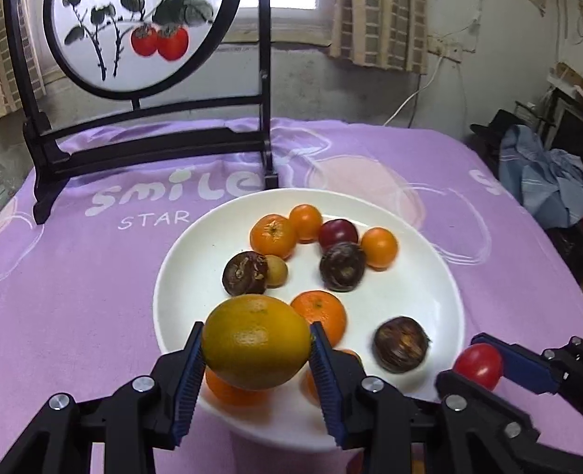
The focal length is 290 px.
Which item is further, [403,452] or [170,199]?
[170,199]

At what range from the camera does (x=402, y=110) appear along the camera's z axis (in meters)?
1.009

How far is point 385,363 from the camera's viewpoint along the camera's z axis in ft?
0.617

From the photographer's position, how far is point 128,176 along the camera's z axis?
0.369 meters

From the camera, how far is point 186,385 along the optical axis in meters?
0.075

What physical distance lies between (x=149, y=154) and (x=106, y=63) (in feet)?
0.495

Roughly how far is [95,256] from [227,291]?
0.163 meters

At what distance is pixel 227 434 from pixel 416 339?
0.150 metres

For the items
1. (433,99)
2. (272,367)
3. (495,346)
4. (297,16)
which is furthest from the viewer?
(433,99)

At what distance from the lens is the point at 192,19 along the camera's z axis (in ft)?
0.761

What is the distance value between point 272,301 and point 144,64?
0.335 meters

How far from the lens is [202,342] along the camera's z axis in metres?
0.093

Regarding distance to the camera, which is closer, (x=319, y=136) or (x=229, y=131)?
(x=229, y=131)

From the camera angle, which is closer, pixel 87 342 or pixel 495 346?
pixel 495 346

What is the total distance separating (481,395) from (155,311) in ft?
0.672

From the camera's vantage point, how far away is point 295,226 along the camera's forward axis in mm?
279

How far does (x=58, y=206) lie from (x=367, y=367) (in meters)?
0.448

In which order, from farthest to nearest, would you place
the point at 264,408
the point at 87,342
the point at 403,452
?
the point at 87,342
the point at 264,408
the point at 403,452

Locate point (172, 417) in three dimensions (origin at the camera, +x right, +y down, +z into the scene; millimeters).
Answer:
(-31, 48, 61)

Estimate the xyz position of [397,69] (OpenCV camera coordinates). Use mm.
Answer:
(350, -531, 762)

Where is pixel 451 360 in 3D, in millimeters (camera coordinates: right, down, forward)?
(122, 88, 177)

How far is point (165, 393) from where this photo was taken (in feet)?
0.224

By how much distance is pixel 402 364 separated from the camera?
18.2cm
